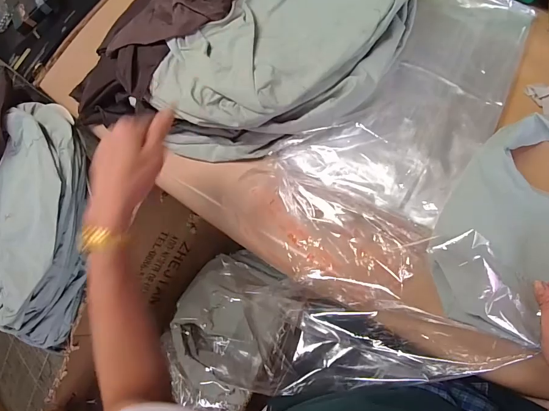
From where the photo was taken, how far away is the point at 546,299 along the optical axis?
29.3cm

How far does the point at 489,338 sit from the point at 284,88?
14.14 inches

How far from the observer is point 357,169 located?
44.2 cm

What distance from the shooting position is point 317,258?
0.421 m

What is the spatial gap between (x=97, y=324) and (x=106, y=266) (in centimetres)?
6.1

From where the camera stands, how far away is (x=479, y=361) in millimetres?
334

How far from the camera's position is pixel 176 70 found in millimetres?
468

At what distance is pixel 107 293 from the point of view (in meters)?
0.315

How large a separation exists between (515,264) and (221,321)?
737 millimetres

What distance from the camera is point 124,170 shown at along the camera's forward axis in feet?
0.994

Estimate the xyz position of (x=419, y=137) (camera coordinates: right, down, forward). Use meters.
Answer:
(0.178, -0.087, 0.437)

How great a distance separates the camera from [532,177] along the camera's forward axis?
399 millimetres

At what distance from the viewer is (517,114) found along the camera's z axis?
0.411m

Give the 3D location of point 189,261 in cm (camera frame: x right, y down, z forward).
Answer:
(-23.2, 14.7, 98.6)

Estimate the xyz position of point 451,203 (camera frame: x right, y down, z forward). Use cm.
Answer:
(18.8, -0.2, 37.0)
